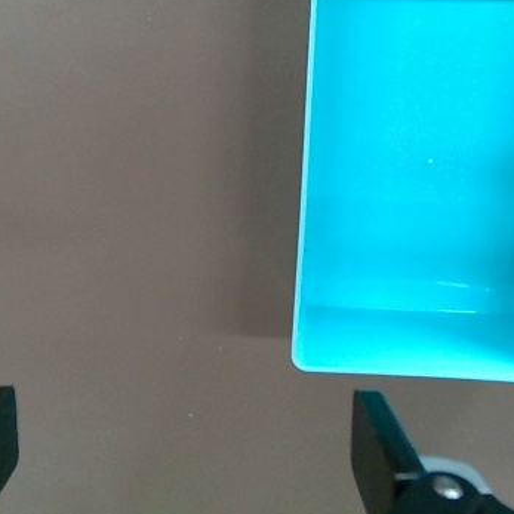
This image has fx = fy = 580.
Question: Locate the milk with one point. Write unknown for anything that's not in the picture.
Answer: unknown

